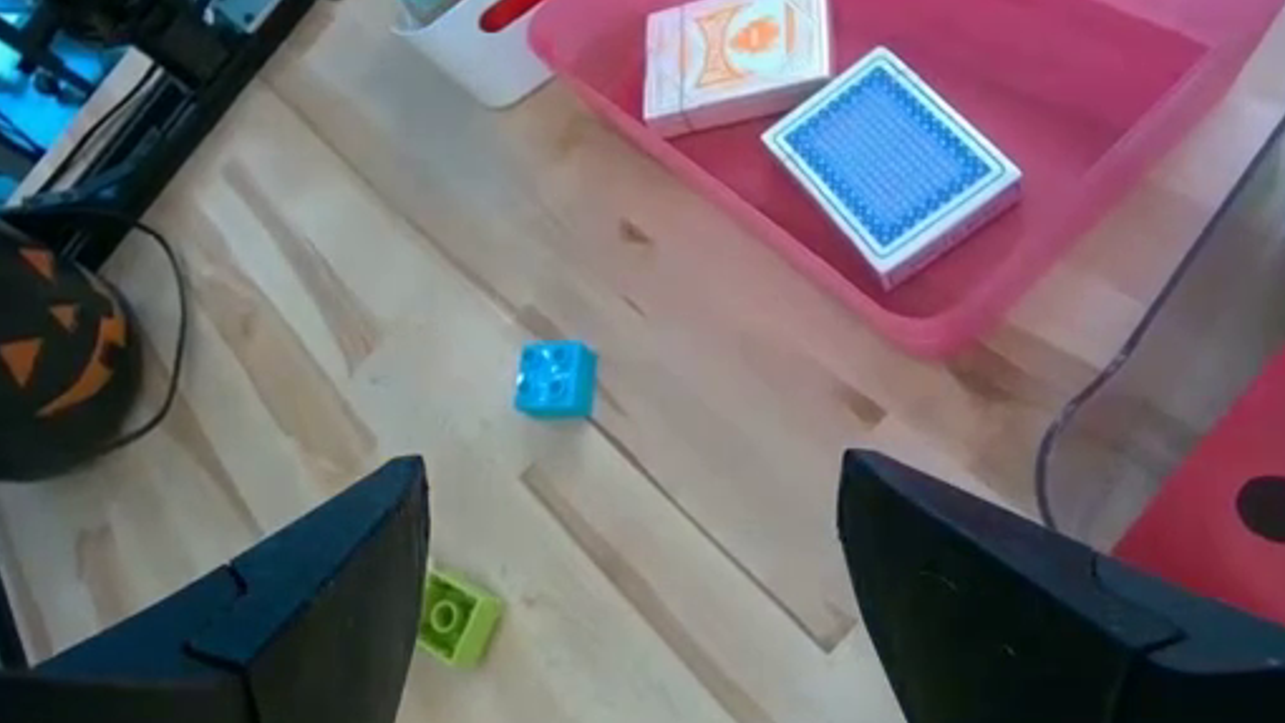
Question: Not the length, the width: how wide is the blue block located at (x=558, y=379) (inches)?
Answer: I'd estimate 1.5in.

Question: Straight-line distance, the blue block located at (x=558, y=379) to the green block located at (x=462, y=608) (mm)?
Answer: The distance is about 112mm.

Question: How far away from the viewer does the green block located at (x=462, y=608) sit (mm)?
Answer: That's 369mm.

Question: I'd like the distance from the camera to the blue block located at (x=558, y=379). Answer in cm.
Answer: Depth: 38.5cm.

